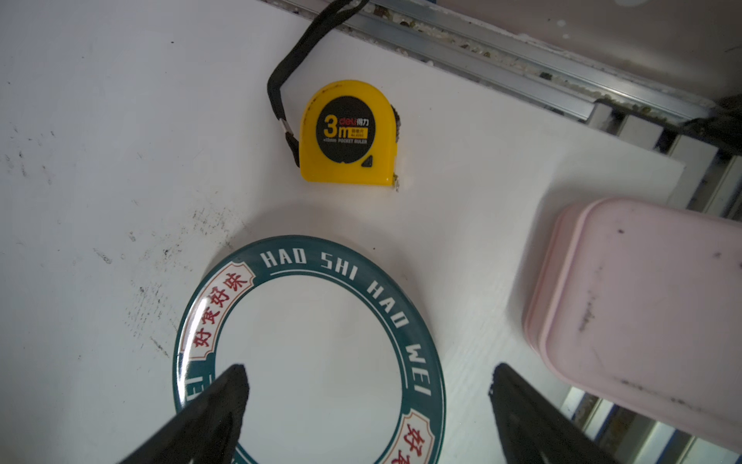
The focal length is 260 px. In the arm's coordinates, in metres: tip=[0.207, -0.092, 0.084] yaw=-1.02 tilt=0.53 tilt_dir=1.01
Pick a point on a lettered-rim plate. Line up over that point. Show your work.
Lettered-rim plate: at (313, 349)
Going straight down, the gripper lands at: (393, 318)
Offset right in the image ≈ -0.056 m
Offset up in the image ≈ -0.028 m
Image right, in the arm's axes = (cos(yaw), sin(yaw)) = (cos(-1.02), sin(-1.02)) = (0.523, -0.852)
Image up, in the arm's axes = (-sin(yaw), cos(yaw)) = (0.852, 0.523)
Move = offset right × image right + offset up × image up = -0.056 × (0.523, -0.852) + (-0.028) × (0.852, 0.523) = (-0.053, 0.033) m
Target = tip + move = (0.207, -0.092) + (-0.053, 0.033) = (0.154, -0.059) m
Distance to move = √((-0.053)² + 0.033²) = 0.062 m
Already lined up (within 0.02 m)? 0.062 ≥ 0.02, so no
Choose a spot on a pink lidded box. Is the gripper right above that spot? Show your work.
Pink lidded box: at (642, 306)
Going straight down, the gripper lands at: (393, 318)
Offset right in the image ≈ 0.115 m
Offset up in the image ≈ 0.017 m
Image right, in the arm's axes = (cos(yaw), sin(yaw)) = (cos(-1.02), sin(-1.02)) = (0.523, -0.852)
Image up, in the arm's axes = (-sin(yaw), cos(yaw)) = (0.852, 0.523)
Move = offset right × image right + offset up × image up = 0.115 × (0.523, -0.852) + 0.017 × (0.852, 0.523) = (0.075, -0.089) m
Target = tip + move = (0.207, -0.092) + (0.075, -0.089) = (0.282, -0.181) m
Distance to move = √(0.075² + (-0.089)²) = 0.116 m
Lined up (within 0.02 m)? 0.116 ≥ 0.02, so no
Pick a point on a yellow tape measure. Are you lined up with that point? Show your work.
Yellow tape measure: at (348, 134)
Going straight down, the gripper lands at: (393, 318)
Offset right in the image ≈ -0.023 m
Offset up in the image ≈ 0.099 m
Image right, in the arm's axes = (cos(yaw), sin(yaw)) = (cos(-1.02), sin(-1.02)) = (0.523, -0.852)
Image up, in the arm's axes = (-sin(yaw), cos(yaw)) = (0.852, 0.523)
Move = offset right × image right + offset up × image up = -0.023 × (0.523, -0.852) + 0.099 × (0.852, 0.523) = (0.072, 0.071) m
Target = tip + move = (0.207, -0.092) + (0.072, 0.071) = (0.279, -0.021) m
Distance to move = √(0.072² + 0.071²) = 0.101 m
Lined up (within 0.02 m)? 0.101 ≥ 0.02, so no
